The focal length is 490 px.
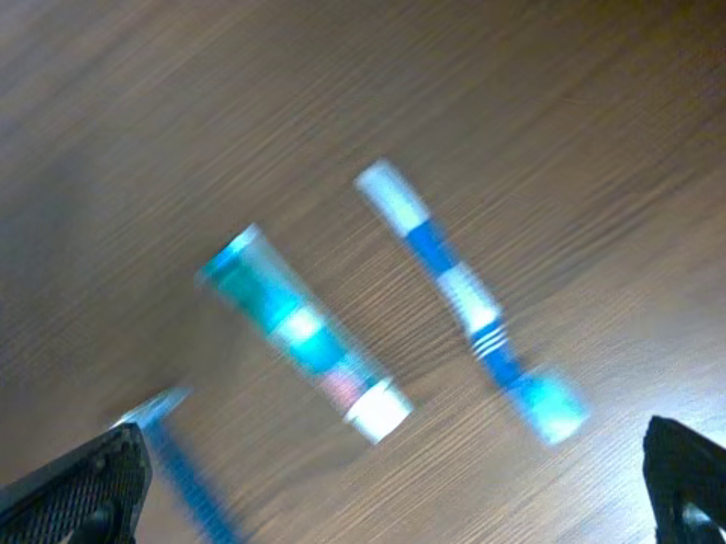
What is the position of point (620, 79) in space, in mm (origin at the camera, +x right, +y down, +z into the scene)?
(161, -120, 297)

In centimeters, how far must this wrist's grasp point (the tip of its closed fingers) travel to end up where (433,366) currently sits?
19.0

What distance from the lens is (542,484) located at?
0.260 m

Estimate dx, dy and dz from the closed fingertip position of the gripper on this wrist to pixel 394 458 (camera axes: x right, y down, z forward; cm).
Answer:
(1.4, 7.0, 17.8)

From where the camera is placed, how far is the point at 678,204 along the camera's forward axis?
0.914 ft

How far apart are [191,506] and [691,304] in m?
0.306

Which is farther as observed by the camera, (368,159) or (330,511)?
(368,159)

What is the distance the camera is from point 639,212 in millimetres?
281

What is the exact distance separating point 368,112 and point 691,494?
28.0 cm

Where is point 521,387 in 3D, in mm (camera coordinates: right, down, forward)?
(88, 64, 270)

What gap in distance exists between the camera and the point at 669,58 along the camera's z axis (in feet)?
0.971

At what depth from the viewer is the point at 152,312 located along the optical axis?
12.15 inches

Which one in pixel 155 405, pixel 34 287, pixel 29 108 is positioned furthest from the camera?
pixel 29 108

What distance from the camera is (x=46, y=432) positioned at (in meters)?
0.303

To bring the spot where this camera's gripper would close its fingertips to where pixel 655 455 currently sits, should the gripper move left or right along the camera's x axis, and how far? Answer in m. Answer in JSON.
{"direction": "right", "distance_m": 0.051}

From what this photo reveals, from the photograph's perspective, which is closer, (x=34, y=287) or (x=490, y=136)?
(x=490, y=136)

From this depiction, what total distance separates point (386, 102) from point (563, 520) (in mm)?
265

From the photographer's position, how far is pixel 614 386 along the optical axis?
0.869ft

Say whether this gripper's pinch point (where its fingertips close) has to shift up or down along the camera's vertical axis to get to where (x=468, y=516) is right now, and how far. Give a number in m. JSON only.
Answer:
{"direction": "down", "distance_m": 0.098}

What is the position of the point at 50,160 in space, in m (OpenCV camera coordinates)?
(-0.212, -0.076, 0.339)

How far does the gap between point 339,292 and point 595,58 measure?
0.716 ft

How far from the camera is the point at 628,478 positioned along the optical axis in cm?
25.5

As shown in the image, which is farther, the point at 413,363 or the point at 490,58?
the point at 490,58

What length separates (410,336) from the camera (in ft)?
0.935

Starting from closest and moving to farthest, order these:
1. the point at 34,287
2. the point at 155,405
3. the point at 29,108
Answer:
the point at 155,405, the point at 34,287, the point at 29,108

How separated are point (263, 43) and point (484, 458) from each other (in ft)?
0.983

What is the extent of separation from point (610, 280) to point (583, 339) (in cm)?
3.8
